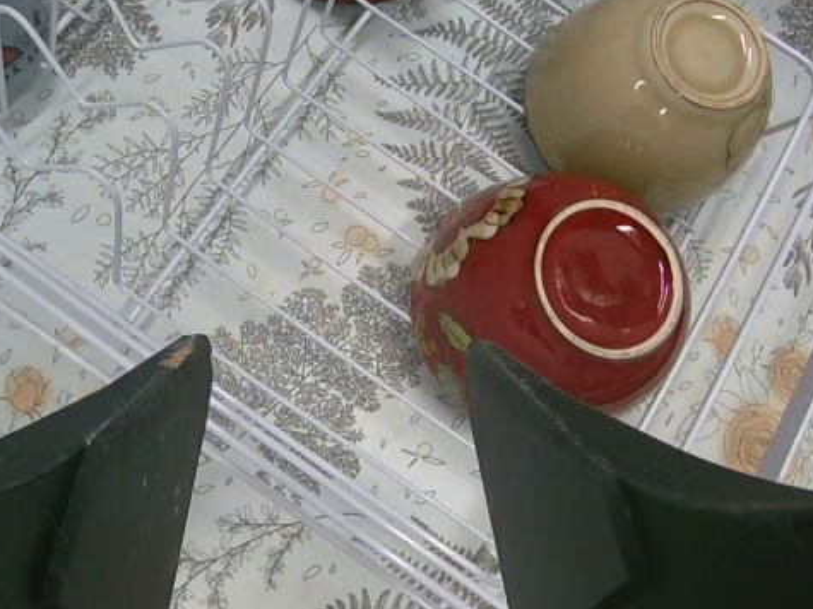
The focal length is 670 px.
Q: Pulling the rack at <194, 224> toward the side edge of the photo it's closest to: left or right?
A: left
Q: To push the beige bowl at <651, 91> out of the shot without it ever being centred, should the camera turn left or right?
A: left
